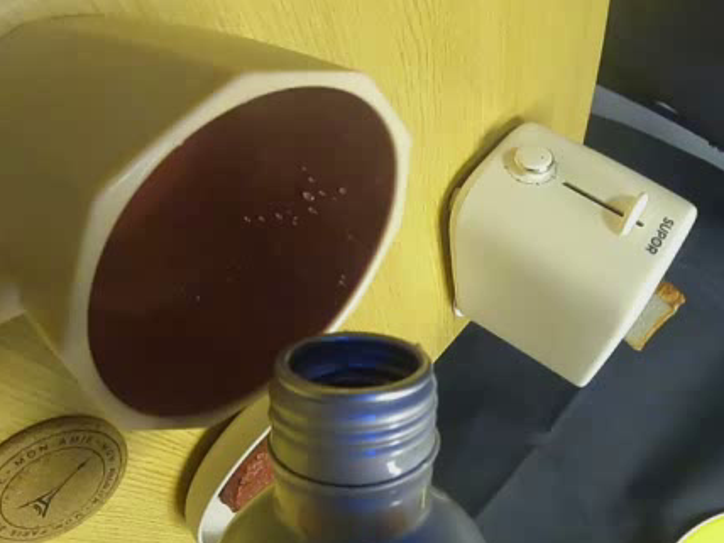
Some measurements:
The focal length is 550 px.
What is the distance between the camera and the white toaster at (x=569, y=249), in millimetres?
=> I'd say 377 mm.
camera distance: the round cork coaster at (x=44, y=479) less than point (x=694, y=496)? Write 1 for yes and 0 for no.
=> 1
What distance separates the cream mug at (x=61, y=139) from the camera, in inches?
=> About 3.1 in.
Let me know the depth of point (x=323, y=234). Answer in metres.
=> About 0.144 m from the camera.
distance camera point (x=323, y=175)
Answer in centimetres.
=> Maybe 13.5 cm.
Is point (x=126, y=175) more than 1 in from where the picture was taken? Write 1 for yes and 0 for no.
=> 1
